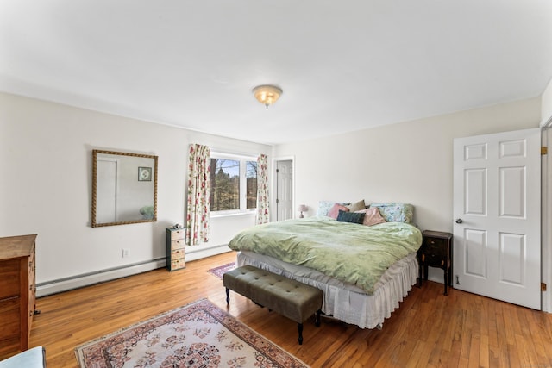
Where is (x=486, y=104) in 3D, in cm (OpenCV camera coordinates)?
(270, -102, 296)

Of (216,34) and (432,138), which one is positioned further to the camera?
(432,138)

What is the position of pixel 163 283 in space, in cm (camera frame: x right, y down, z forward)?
(-159, 141, 326)

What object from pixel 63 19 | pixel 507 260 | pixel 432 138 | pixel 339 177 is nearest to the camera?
pixel 63 19

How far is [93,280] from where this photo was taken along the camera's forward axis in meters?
3.18

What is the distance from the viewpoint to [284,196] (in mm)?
5848

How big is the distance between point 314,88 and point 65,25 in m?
2.05

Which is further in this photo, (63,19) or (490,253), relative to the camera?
(490,253)

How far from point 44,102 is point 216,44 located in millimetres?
2657

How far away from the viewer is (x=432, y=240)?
3049mm

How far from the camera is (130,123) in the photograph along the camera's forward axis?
3539 mm

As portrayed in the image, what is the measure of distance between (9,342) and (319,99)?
11.8ft

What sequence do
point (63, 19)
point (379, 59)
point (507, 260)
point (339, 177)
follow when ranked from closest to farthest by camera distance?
1. point (63, 19)
2. point (379, 59)
3. point (507, 260)
4. point (339, 177)

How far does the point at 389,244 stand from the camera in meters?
2.51

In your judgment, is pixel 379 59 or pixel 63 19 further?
pixel 379 59

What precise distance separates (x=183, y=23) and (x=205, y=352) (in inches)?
98.4

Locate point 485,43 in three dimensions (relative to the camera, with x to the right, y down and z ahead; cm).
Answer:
(155, -104, 171)

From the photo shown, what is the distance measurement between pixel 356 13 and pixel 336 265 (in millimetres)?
1924

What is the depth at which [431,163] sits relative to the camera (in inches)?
135

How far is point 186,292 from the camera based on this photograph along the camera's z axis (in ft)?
9.86

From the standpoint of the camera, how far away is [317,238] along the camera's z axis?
2.74m

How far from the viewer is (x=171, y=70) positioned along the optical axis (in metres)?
2.12

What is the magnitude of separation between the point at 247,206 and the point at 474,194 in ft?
13.3
